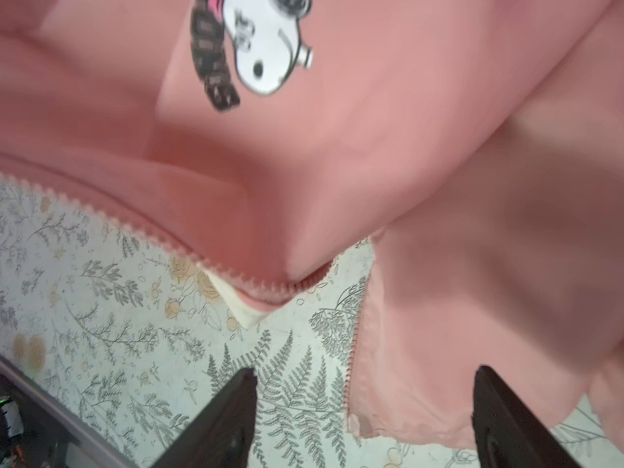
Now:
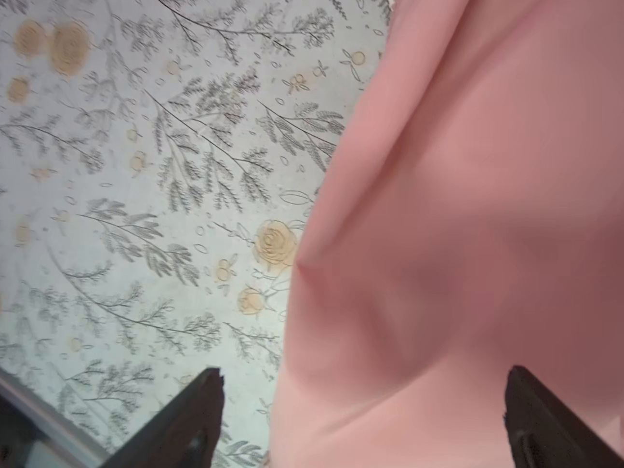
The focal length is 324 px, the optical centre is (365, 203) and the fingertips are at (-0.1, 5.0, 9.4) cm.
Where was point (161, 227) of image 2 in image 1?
[120, 270]
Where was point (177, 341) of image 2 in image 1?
[136, 349]
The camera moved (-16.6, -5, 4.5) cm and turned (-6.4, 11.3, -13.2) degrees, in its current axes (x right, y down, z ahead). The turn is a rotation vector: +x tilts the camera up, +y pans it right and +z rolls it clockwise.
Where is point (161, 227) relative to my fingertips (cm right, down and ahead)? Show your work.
In image 1: (120, 270)
Lens distortion: small
Corrected for the turn = (120, 270) rotated by (6.4, -11.3, 13.2) degrees = (-4, 166)
Shift in x = -4 - 161 = -165 px
Pixels from centre = -4 - 365 = -369 px
Depth = (focal length * move right - pixels from centre * move ahead) / shift = (324 * (-16.6) - (-369) * 4.5) / (-165) = (-5378.4 - (-1660.5)) / (-165) = -3717.9 / (-165) = 22.5 cm
Right of the camera ~ -14.1 cm
Down from the camera ~ 1.5 cm
Offset = (right, down, depth) - fingertips = (-14.1, 1.5, 22.5) - (-0.1, 5.0, 9.4) = (-14.0, -3.5, 13.1) cm
Between the fingers? no
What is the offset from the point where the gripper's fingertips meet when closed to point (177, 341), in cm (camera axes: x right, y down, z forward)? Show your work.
In image 1: (136, 349)
Lens distortion: small
Corrected for the turn = (136, 349) rotated by (6.4, -11.3, 13.2) degrees = (6, 260)
Shift in x = 6 - 177 = -171 px
Pixels from centre = 6 - 365 = -359 px
Depth = (focal length * move right - pixels from centre * move ahead) / shift = (324 * (-16.6) - (-359) * 4.5) / (-171) = (-5378.4 - (-1615.5)) / (-171) = -3762.9 / (-171) = 22.0 cm
Right of the camera ~ -12.7 cm
Down from the camera ~ 8.7 cm
Offset = (right, down, depth) - fingertips = (-12.7, 8.7, 22.0) - (-0.1, 5.0, 9.4) = (-12.6, 3.7, 12.6) cm
Between the fingers? no
